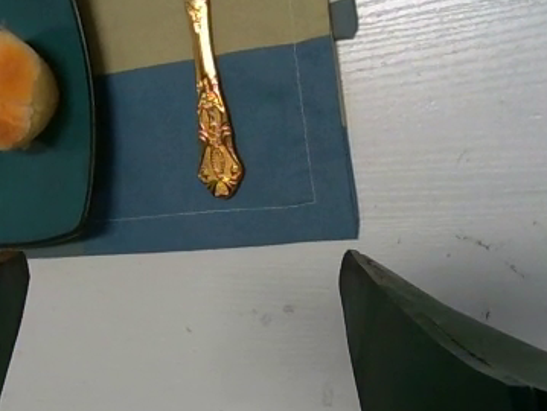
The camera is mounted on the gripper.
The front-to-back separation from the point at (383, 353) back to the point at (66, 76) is 21.2 centimetres.
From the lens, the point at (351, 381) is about 32.9 centimetres away.
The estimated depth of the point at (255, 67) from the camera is 31.6 centimetres.
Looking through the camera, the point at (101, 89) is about 34.6 centimetres away.
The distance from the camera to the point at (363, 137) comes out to 30.6 centimetres.
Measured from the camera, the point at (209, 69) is 32.3 centimetres away.
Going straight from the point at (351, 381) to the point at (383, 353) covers 21.7 centimetres.
